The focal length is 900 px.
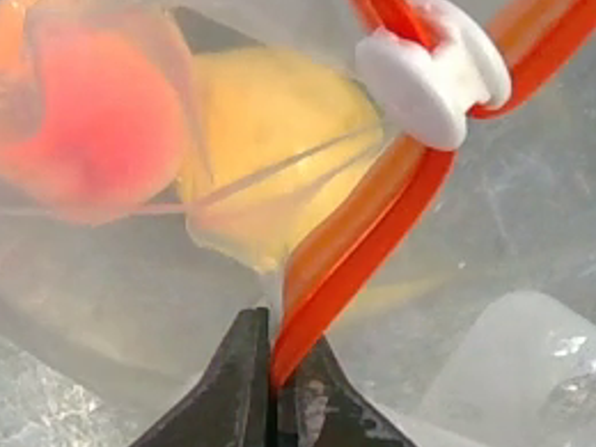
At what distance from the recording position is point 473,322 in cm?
39.0

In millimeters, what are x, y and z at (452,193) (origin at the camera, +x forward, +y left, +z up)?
(387, -67, 13)

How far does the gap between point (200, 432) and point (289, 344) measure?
31mm

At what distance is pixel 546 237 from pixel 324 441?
32.0 centimetres

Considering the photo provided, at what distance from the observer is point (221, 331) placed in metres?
0.38

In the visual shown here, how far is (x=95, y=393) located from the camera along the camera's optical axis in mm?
374

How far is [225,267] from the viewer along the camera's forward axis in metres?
0.37

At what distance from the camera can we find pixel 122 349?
1.238ft

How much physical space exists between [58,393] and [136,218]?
79 mm

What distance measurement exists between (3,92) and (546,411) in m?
0.27

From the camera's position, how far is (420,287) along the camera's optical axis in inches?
15.23

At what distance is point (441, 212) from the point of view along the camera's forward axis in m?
0.39

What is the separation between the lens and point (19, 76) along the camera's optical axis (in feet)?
1.20

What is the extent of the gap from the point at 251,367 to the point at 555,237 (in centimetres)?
30.3

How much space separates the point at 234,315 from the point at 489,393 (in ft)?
0.38

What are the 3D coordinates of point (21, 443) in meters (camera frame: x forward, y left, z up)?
(0.371, 0.115, -0.091)

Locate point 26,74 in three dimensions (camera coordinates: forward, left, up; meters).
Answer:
(0.365, 0.112, 0.061)

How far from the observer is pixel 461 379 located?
39.1cm
